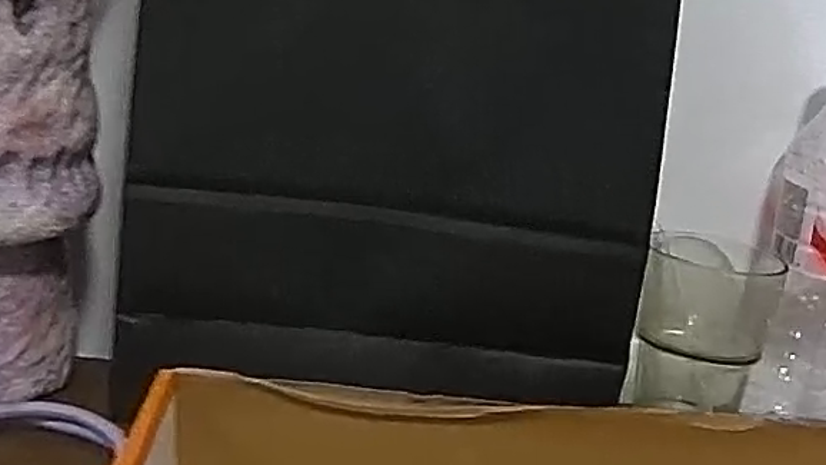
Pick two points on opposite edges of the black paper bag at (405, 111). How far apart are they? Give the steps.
Real size ≈ 25.0 cm
Edge pixels: (133, 87), (662, 135)
Size in pixels = sqrt((662 - 133)^2 + (135 - 87)^2) = 531 px
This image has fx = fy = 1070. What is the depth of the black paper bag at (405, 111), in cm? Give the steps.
Distance from the camera = focal length * real size / size in pixels = 1070 * 25.0 / 531 = 50.4 cm
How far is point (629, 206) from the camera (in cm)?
48.6
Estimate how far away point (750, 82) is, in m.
0.575
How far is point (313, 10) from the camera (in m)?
0.479
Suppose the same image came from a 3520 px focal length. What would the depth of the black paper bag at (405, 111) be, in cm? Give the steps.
Distance from the camera = focal length * real size / size in pixels = 3520 * 25.0 / 531 = 165.7 cm
